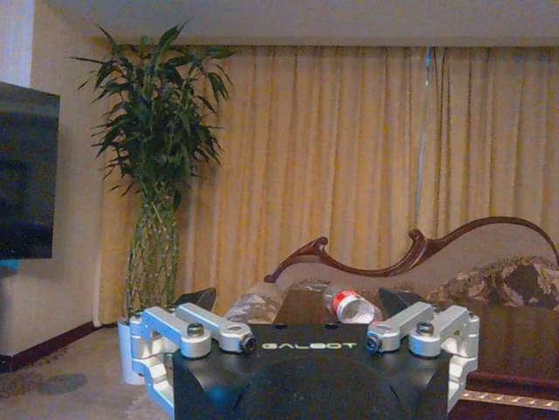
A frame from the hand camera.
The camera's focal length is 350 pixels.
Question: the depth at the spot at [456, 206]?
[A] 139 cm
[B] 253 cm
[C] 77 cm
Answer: [B]

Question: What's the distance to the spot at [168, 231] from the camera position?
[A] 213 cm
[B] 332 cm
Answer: [A]

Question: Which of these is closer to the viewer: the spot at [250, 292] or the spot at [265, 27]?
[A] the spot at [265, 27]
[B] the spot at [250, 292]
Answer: [B]

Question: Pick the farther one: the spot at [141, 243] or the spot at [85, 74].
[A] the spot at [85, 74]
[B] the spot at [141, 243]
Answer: [A]

